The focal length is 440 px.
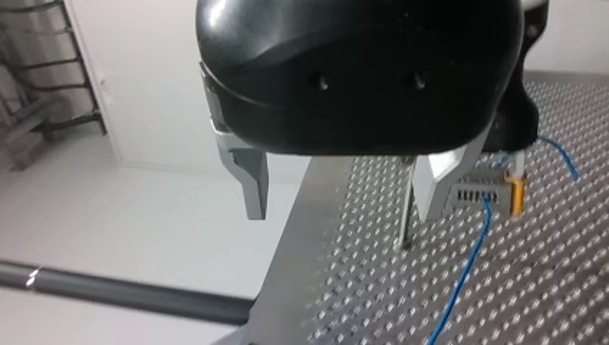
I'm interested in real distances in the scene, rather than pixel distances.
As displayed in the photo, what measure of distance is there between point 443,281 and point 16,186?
75.29 inches

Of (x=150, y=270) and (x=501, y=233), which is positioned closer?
(x=501, y=233)

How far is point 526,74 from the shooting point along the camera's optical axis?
832 millimetres

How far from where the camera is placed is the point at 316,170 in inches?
23.20

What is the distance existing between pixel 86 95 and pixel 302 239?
1871 mm

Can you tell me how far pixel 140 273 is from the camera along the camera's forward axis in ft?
4.56

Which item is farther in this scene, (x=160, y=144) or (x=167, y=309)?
(x=160, y=144)

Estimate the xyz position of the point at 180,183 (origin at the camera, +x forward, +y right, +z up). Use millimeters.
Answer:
(1772, -518, -5)

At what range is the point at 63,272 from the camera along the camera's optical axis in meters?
0.48

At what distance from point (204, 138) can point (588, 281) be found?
1479 millimetres

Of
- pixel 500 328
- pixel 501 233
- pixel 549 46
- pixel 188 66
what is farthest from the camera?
pixel 188 66

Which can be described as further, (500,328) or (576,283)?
(576,283)

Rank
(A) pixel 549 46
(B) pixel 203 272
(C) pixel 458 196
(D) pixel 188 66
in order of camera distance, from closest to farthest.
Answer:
(C) pixel 458 196 → (A) pixel 549 46 → (B) pixel 203 272 → (D) pixel 188 66

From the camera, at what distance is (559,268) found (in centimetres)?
43.8

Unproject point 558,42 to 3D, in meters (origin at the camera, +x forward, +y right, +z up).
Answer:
(1.081, 0.616, 0.344)

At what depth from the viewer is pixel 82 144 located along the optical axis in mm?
2042

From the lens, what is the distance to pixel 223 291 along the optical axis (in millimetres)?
1323

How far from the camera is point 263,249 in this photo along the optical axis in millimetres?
1465

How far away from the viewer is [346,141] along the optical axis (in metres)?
0.09

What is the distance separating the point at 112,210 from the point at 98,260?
0.854 feet

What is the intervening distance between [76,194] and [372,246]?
1.60m

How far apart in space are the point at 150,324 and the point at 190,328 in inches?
4.64

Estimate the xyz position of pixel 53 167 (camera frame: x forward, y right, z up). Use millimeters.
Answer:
(1899, -1100, 63)
